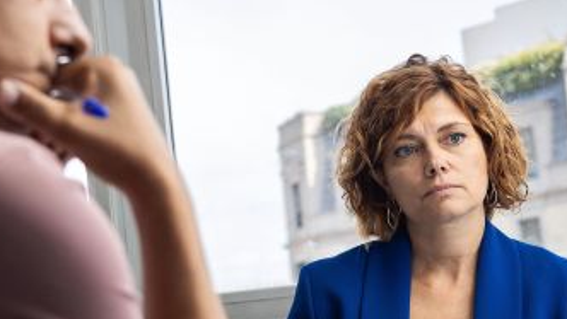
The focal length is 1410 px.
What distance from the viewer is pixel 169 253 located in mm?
1169

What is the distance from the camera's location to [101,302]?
3.09 feet

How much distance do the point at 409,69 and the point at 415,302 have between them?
0.57 metres

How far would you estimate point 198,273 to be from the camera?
1173 millimetres

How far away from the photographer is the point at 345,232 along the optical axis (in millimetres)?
3837

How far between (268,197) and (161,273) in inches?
107

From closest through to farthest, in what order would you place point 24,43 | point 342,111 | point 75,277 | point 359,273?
point 75,277 < point 24,43 < point 359,273 < point 342,111

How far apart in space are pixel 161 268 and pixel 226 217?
2736mm

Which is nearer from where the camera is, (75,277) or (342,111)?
(75,277)

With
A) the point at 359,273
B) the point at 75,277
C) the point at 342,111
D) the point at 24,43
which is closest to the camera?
the point at 75,277

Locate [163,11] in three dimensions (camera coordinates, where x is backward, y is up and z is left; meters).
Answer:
(-3.93, 0.40, 0.33)

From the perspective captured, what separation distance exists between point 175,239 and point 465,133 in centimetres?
203

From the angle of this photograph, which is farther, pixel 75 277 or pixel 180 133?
pixel 180 133

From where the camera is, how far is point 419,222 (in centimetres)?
305

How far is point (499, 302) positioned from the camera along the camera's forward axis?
9.25ft

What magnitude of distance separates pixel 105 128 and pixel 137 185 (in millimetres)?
55

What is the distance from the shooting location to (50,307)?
920 mm

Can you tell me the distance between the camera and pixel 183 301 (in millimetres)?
1167

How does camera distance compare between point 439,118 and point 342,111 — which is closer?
point 439,118

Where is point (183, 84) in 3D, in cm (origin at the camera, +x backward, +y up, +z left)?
(-391, 20, 27)

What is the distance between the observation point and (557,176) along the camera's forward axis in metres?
3.73

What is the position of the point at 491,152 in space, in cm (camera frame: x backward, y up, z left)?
(-322, 2, -47)

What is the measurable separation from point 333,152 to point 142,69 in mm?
558
